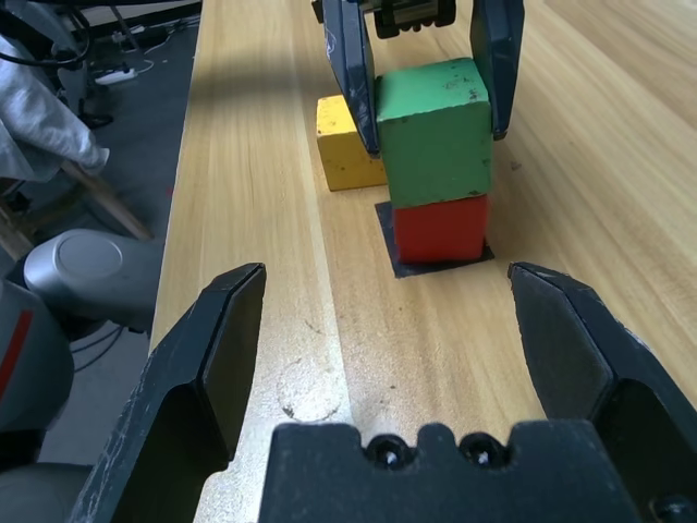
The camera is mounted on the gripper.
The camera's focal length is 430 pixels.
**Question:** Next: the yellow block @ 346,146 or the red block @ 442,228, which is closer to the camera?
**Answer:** the red block

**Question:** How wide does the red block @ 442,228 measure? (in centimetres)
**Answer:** 4.1 centimeters

